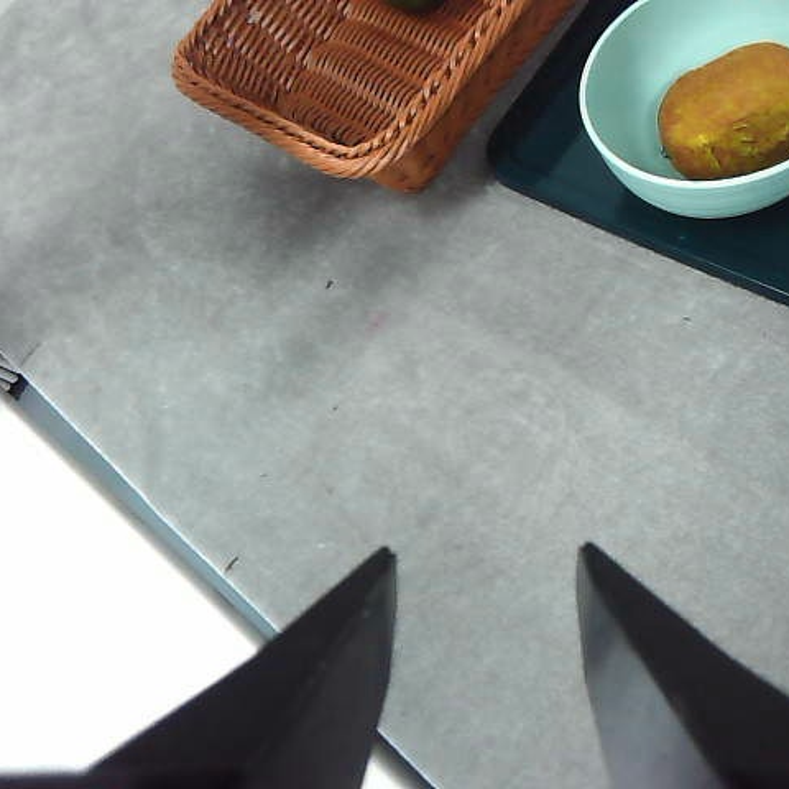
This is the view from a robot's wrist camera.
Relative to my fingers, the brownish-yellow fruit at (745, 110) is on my right.
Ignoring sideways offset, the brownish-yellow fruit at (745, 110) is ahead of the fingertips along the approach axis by 23.2 cm.
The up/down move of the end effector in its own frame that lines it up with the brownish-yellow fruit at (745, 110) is 6.9 cm up.
